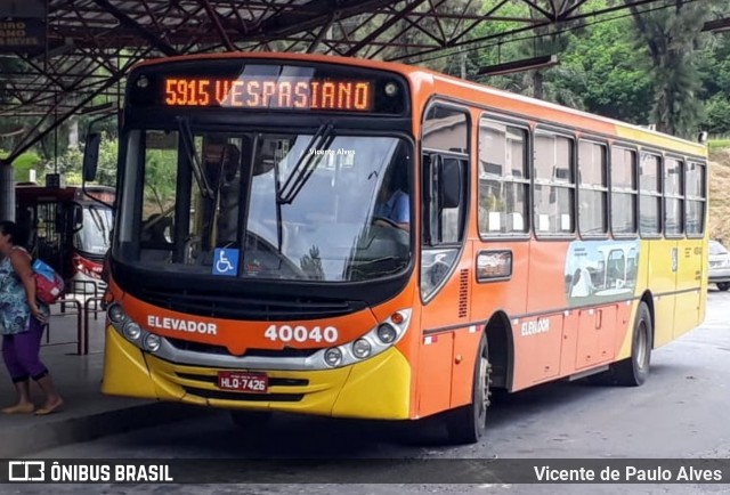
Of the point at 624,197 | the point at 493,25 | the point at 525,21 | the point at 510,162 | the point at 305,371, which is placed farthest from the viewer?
the point at 493,25

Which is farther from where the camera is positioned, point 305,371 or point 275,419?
point 275,419

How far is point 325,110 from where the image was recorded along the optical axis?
30.3 feet

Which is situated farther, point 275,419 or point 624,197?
point 624,197

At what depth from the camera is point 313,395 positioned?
29.7 feet

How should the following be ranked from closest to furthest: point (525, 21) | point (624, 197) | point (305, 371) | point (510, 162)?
point (305, 371) → point (510, 162) → point (624, 197) → point (525, 21)

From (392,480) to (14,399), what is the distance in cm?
432

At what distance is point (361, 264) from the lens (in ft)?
29.5

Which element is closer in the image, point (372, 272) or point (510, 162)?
point (372, 272)

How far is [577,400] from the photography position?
1406 cm

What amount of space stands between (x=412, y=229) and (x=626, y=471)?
8.51ft

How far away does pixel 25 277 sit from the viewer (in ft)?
33.9

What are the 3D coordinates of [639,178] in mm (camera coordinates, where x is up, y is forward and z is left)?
(823, 14898, -3271)

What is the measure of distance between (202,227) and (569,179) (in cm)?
466

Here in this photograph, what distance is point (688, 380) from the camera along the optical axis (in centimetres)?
1603

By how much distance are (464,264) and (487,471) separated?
5.47 feet

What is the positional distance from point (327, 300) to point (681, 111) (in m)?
32.4

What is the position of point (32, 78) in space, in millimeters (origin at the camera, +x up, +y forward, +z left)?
(5257, 38781, 10320)

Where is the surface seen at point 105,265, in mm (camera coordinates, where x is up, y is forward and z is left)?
(-141, 10000, 2077)

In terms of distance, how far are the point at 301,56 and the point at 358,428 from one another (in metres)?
3.81

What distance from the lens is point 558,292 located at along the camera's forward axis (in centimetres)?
1234

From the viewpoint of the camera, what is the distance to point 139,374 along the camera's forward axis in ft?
31.0

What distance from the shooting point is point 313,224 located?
9016 millimetres
